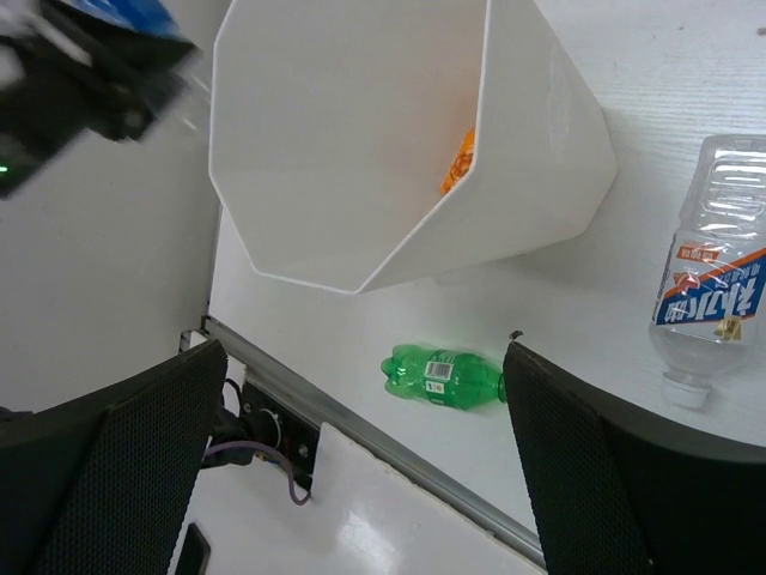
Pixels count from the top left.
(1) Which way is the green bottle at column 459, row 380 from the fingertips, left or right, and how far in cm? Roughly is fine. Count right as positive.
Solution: +8
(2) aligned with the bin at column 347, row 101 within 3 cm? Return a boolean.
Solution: False
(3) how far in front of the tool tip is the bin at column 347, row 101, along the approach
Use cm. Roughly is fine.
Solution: 27
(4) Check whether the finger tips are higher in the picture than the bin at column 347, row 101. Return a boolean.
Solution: False
